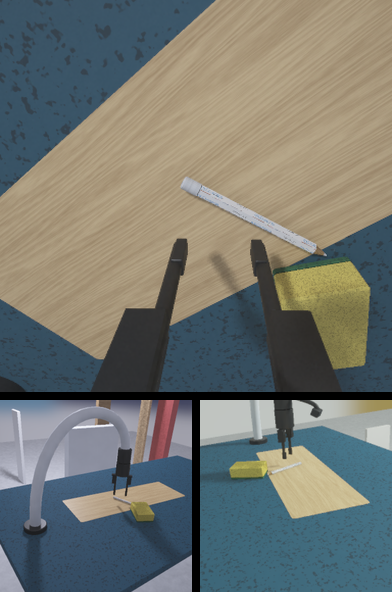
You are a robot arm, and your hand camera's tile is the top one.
(1) what depth is the pencil seen at 249,215 at
(in mm) No need to be exact.
Solution: 194 millimetres.
(2) Taking depth into account, what's the distance between the sponge seen at 330,305 and the point at 107,341 in mm? No need to be exact.
Solution: 260 millimetres.
(3) Let me know the depth of the point at 257,342. (in mm) No need to be exact.
Solution: 284 millimetres.
(4) In terms of distance to the camera, which is greater: the point at 180,23 or the point at 9,197?
Solution: The point at 9,197.
(5) The sponge seen at 330,305 — depth in mm? No need to be exact.
Solution: 192 millimetres.
(6) Please compute the straight-line distance between the pencil seen at 249,215 and the point at 9,197. (in mm) No need to be exact.
Solution: 204 millimetres.
